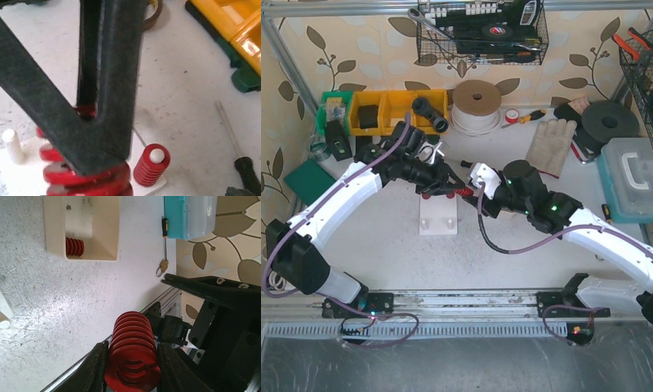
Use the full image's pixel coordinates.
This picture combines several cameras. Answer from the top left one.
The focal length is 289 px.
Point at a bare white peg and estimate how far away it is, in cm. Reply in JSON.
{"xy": [9, 139], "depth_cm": 26.7}
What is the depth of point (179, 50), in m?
0.48
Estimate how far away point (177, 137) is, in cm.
38.9
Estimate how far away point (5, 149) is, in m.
0.33
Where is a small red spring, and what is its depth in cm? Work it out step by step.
Location: (151, 164)
Edge pixels: (140, 159), (163, 171)
Span in pixels = sqrt((163 - 140)^2 + (171 - 159)^2) = 26 px
True span ≈ 2.7 cm
Depth = focal length * true span / span in pixels = 289 * 2.7 / 26 = 30.0 cm
